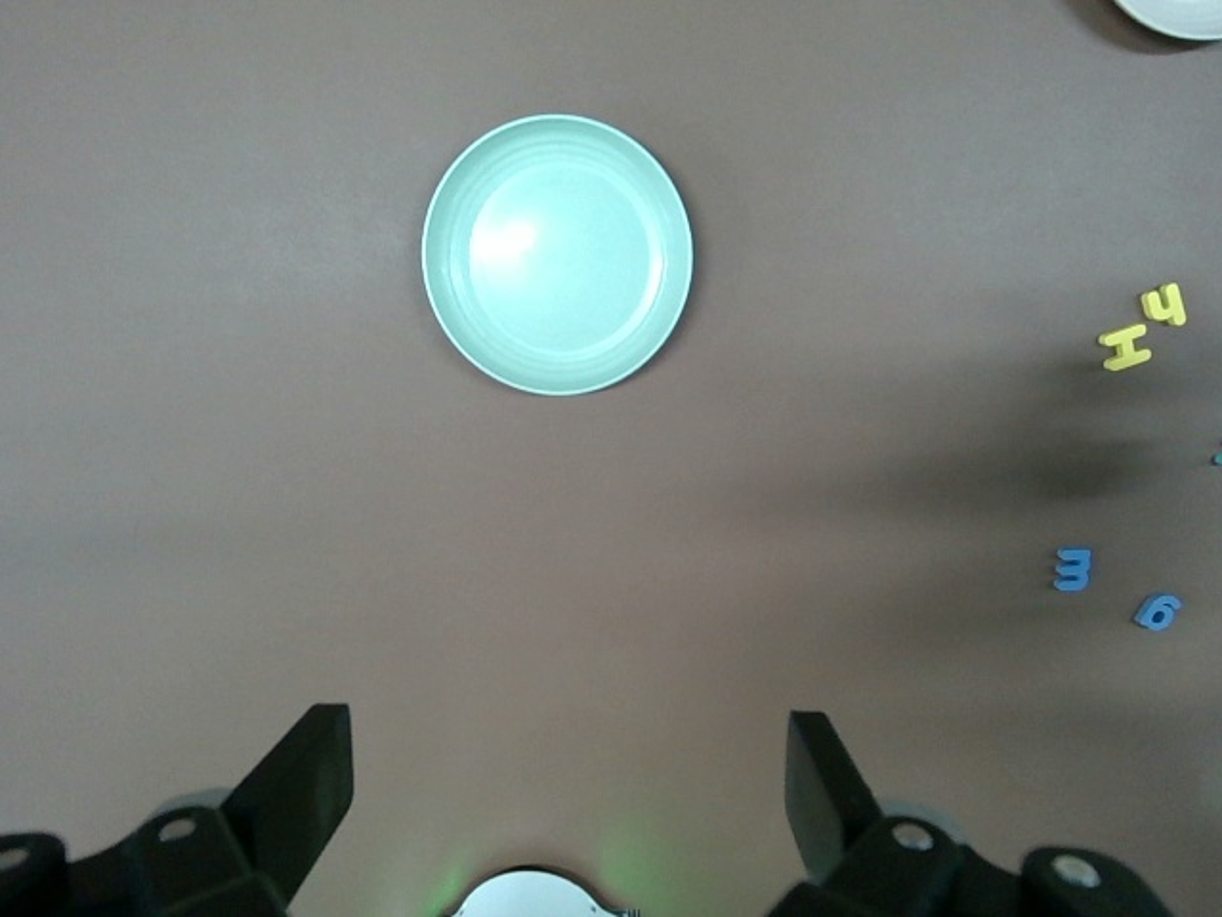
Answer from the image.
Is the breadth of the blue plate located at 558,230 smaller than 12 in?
yep

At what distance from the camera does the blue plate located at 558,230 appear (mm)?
559 mm

